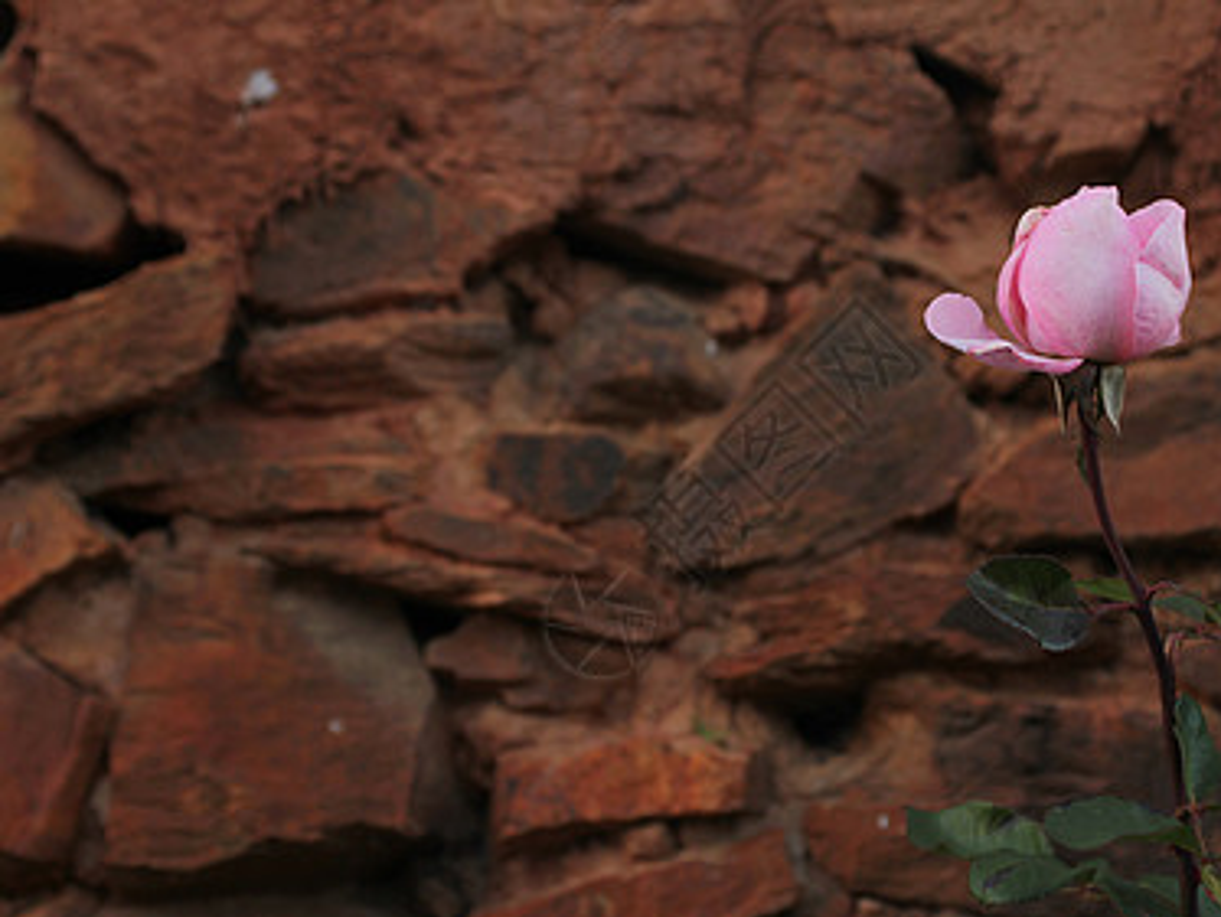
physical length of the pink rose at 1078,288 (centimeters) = 8
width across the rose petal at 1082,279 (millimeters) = 37
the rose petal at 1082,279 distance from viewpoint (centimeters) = 63
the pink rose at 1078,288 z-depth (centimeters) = 63
